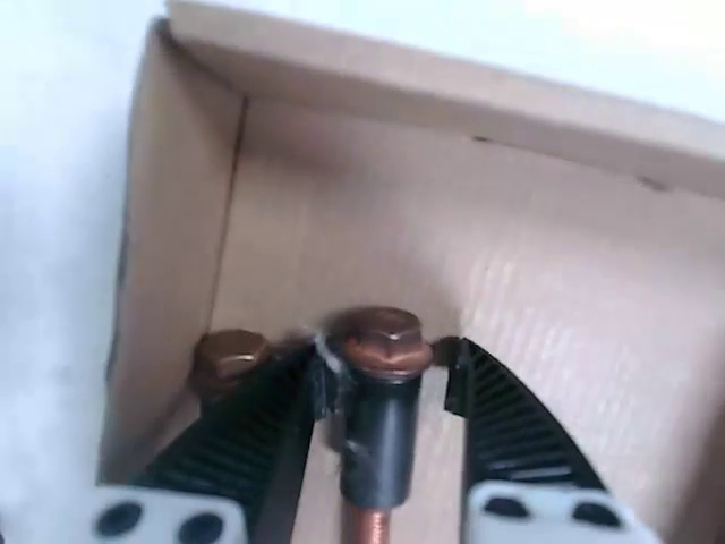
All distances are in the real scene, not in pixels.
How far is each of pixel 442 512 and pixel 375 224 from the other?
8.6 centimetres

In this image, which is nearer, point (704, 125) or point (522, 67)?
point (704, 125)

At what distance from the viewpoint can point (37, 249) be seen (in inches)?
4.79

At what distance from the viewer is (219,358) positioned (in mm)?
119

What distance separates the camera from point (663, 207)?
0.128 m

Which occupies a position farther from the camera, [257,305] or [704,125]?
[257,305]

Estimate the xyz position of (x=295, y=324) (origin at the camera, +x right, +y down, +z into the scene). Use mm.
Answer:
(-20, 14, 132)

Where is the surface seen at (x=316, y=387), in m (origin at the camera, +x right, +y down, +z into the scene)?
(-0.013, 0.027, 0.119)

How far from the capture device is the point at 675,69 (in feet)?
0.391

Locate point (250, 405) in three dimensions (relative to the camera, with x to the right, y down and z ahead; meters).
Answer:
(-0.025, 0.027, 0.104)

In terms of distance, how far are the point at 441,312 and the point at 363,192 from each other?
0.122 ft

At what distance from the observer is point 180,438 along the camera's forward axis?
0.303ft

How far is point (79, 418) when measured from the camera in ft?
0.437

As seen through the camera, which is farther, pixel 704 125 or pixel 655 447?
pixel 655 447

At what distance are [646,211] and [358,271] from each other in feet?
0.241

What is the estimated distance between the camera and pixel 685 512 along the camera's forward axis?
0.151 meters

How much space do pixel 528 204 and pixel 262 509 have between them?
0.090 meters

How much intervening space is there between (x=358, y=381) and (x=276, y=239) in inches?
1.58

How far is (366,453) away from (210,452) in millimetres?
40

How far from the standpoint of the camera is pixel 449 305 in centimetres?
13.3

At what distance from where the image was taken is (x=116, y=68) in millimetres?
113
